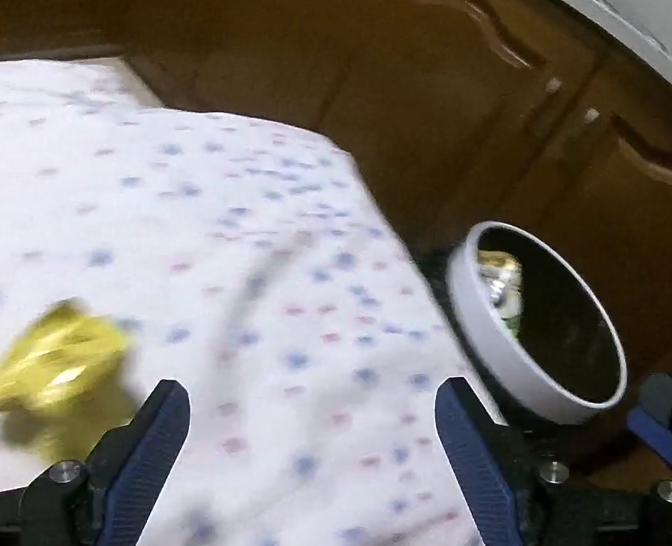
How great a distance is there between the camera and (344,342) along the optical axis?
0.849 feet

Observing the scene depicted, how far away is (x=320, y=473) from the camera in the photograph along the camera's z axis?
0.647 feet

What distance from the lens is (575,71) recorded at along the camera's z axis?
52.4 centimetres

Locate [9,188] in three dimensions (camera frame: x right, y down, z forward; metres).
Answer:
(-0.208, -0.054, 0.222)

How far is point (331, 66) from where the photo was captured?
2.621 ft

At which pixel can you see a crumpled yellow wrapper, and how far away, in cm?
[55,367], 13.5 cm

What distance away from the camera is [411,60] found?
689 millimetres

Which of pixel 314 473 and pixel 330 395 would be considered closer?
pixel 314 473

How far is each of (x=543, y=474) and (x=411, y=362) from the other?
194 millimetres

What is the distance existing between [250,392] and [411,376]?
0.102 m

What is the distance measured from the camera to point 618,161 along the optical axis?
1.738ft

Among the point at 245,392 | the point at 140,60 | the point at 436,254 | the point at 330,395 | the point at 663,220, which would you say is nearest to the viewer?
the point at 245,392

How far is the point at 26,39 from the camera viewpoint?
1018 mm

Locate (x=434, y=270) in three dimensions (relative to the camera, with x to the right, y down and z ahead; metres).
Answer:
(0.086, -0.002, 0.382)

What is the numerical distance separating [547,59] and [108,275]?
2.072ft

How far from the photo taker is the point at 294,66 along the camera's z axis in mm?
855

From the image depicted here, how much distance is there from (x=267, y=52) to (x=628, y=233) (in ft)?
2.635

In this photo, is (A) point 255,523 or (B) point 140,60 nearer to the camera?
(A) point 255,523
